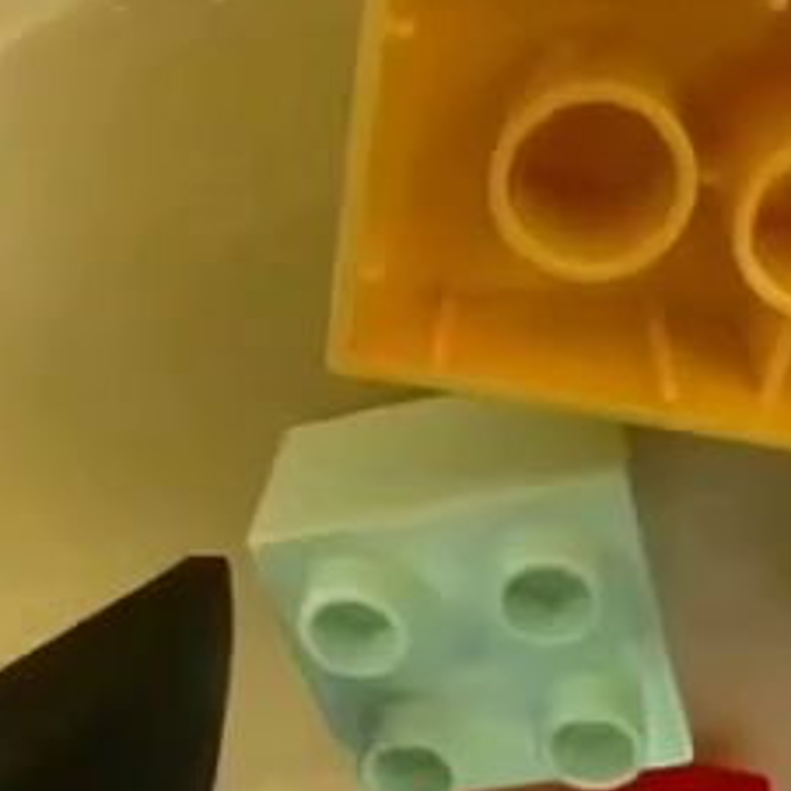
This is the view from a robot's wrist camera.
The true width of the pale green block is 0.030 m.
